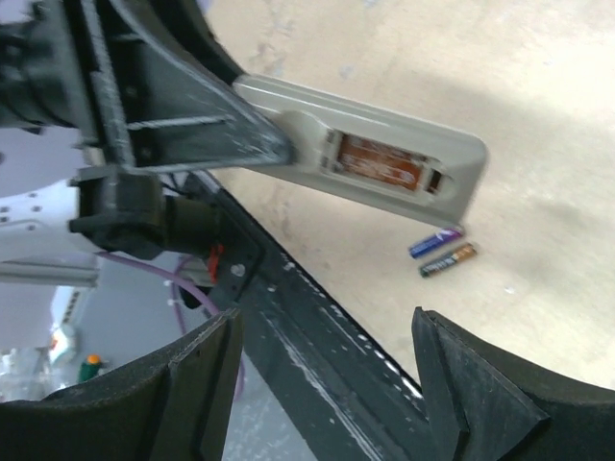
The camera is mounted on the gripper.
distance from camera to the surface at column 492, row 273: 11 inches
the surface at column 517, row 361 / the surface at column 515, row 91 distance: 10 inches
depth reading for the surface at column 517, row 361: 3 inches
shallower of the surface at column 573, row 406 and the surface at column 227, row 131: the surface at column 573, row 406
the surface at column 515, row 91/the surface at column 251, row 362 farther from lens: the surface at column 251, row 362
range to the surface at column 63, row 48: 8 inches
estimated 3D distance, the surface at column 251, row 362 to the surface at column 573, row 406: 16 inches
